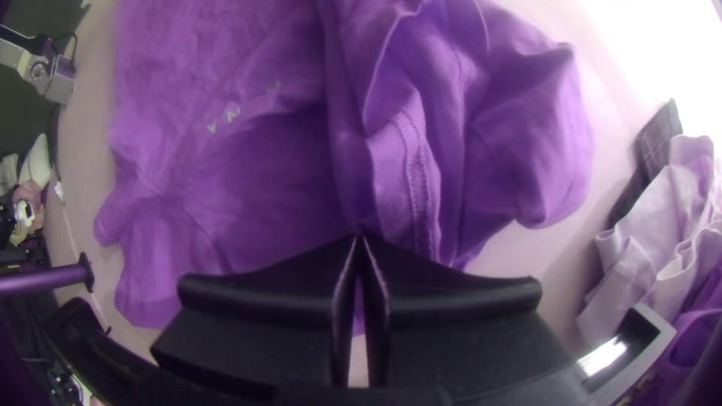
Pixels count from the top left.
Prompt: Find the depth of point (159, 53). Use m. A rough figure will do.
Response: 0.17 m

Prompt: Find the depth of point (289, 230). Use m. A rough figure will do.
Response: 0.15 m

Prompt: In three-dimensional space, how far apart are point (194, 351) and point (159, 53) in m? A rough figure will do.
Response: 0.26 m

Prompt: I'd like to know the distance between point (162, 92) and point (492, 375). Use m. A rough figure will do.
Response: 0.26 m

Prompt: Figure out whether point (492, 375) or point (162, 92) is nearer the camera.
Response: point (492, 375)

